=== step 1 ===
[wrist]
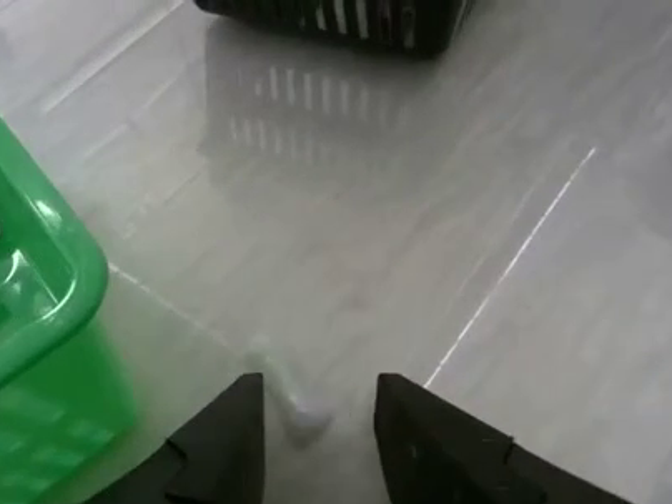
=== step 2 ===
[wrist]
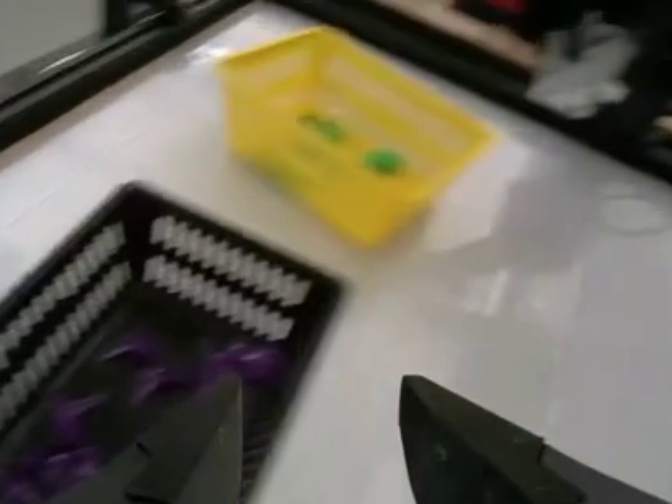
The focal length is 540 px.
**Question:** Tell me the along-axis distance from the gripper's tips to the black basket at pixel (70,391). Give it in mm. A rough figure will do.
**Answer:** 105 mm

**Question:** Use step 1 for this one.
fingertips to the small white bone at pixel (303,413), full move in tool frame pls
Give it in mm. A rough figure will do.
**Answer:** left by 4 mm, down by 4 mm and forward by 1 mm

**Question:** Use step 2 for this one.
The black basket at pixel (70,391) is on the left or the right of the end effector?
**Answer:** left

